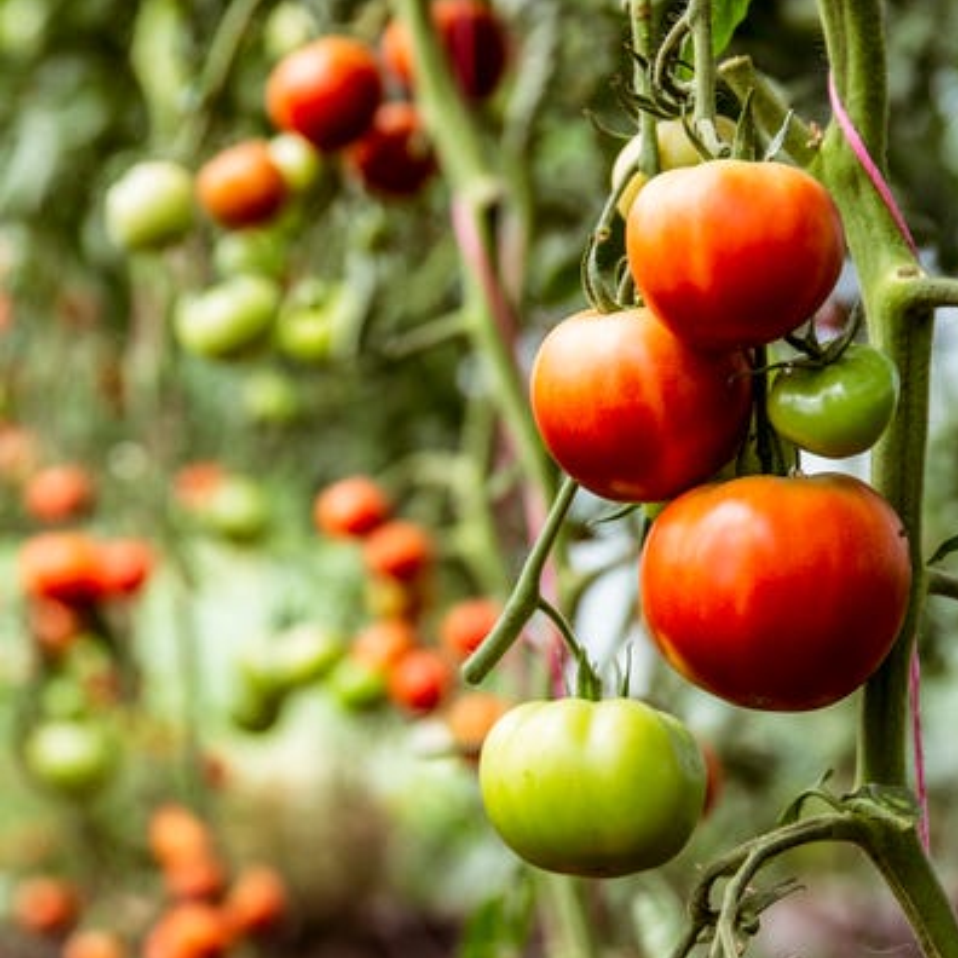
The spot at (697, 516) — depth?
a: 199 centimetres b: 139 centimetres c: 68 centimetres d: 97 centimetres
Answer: c
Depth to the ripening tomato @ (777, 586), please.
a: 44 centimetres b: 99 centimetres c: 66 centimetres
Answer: c
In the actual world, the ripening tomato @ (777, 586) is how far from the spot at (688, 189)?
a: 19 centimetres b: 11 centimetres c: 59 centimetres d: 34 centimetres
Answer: b
